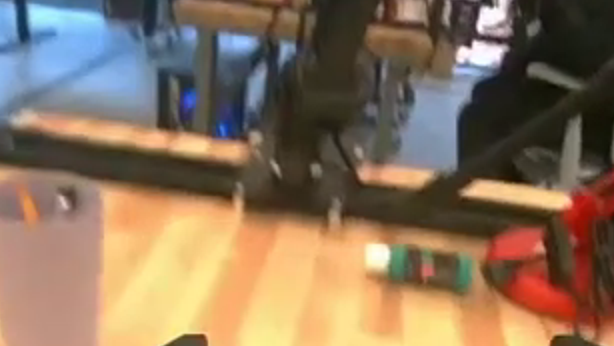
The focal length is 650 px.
How far into the scene is the teal bottle seen at x=427, y=269, counting from the camera? (in metres) Format: JSON -> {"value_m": 0.599}
How far into the scene is pixel x=69, y=249, counting from the camera? (in metres) Format: JSON -> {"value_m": 0.392}
How far into the scene is pixel x=373, y=313, counting from the camera? (in metres) Format: JSON -> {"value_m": 0.559}
How far into the scene is pixel x=3, y=7, counting from the camera? (in metres) Format: JSON -> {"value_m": 4.725}
How far into the scene is pixel x=129, y=287, counting from the camera? (in metres) Format: JSON -> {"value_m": 0.559}
